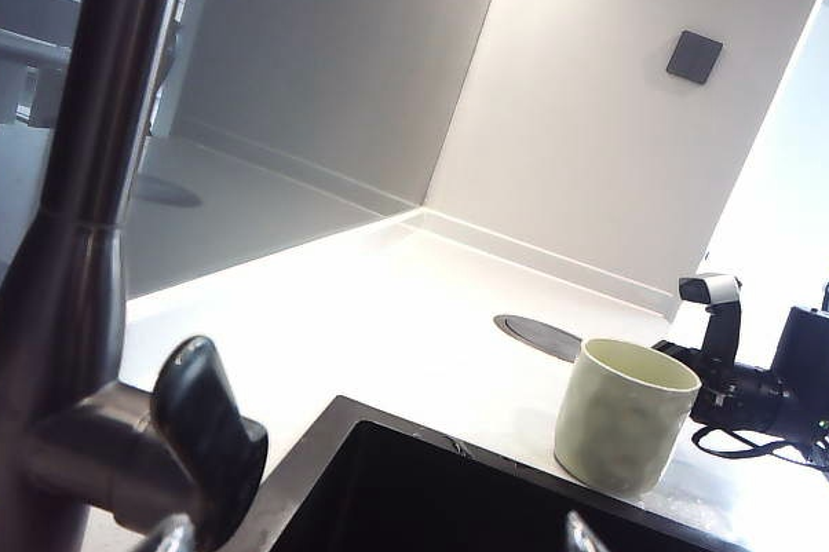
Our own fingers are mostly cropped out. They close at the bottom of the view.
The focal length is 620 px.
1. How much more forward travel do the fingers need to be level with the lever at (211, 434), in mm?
That'd be 53 mm.
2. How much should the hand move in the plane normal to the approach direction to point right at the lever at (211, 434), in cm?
The gripper should go 4.6 cm left and 2.6 cm down.
